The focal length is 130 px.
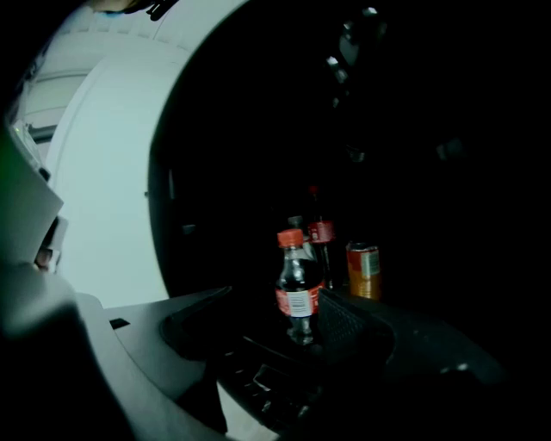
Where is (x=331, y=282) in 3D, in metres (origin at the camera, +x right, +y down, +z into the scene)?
(0.124, 0.138, 0.259)

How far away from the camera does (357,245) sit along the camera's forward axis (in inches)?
7.32

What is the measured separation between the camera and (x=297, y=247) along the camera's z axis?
14.1 cm

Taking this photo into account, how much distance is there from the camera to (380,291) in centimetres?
16.2

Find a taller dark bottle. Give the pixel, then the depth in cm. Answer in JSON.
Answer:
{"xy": [320, 234], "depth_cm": 25.7}

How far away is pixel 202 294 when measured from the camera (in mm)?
67

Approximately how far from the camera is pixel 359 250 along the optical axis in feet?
0.581

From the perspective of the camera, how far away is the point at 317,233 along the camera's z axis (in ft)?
0.853

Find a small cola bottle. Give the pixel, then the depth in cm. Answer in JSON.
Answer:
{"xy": [298, 289], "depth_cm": 12.7}

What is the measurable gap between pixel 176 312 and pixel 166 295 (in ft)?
0.649

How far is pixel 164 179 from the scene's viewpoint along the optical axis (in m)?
0.175

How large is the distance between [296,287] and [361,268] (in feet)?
0.392

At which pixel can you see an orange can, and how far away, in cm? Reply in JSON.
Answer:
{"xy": [364, 270], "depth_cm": 17.1}

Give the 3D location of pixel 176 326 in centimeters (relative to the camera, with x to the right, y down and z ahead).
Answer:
(-4.2, 4.4, 3.7)

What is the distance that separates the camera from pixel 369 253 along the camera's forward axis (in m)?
0.167
